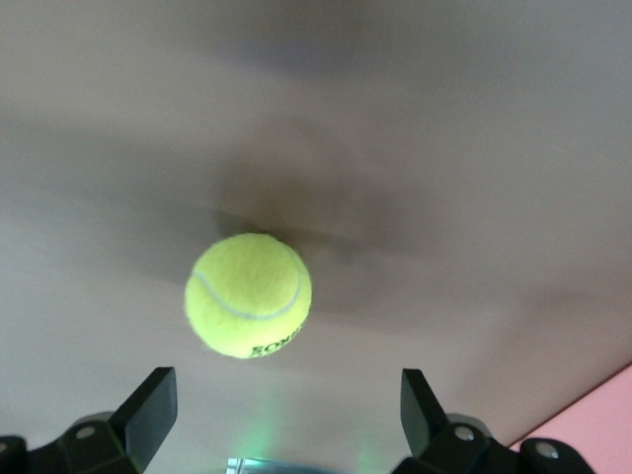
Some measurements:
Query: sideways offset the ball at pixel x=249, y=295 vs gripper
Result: left: 22 mm
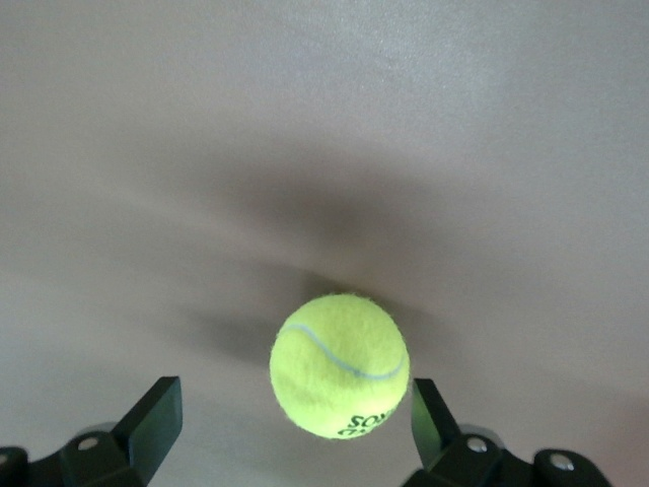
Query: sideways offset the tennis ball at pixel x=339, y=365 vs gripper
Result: right: 16 mm
